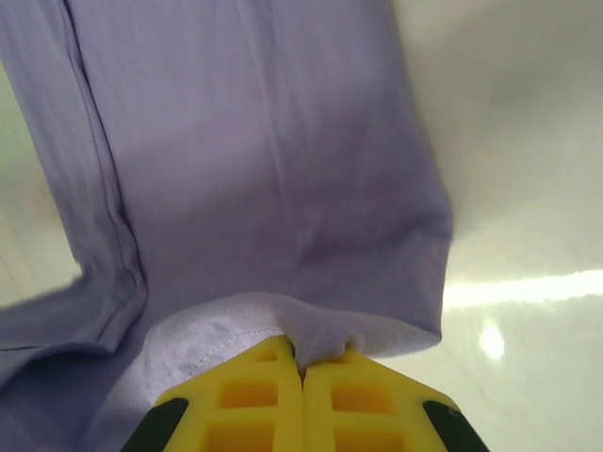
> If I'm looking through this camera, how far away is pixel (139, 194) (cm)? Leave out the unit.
27.3
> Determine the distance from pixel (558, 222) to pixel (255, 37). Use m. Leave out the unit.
0.165
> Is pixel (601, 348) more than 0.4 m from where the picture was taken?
No
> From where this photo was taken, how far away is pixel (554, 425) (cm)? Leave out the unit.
17.5
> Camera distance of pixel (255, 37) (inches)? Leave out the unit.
7.4
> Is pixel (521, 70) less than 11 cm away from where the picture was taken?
No
